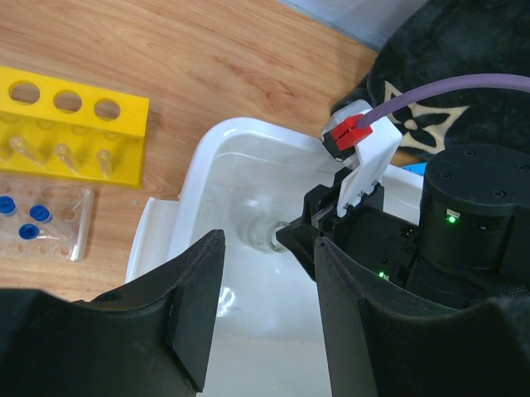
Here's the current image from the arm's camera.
### Should someone behind the camera, looking the same way, grab the yellow holed tube rack @ x=60, y=123 with their right or left hand if they want to reach across their body?
Right

### If I flick the yellow holed tube rack @ x=60, y=123 sideways toward whichever left-or-right border of the image is closest, does it go left or right?
Left

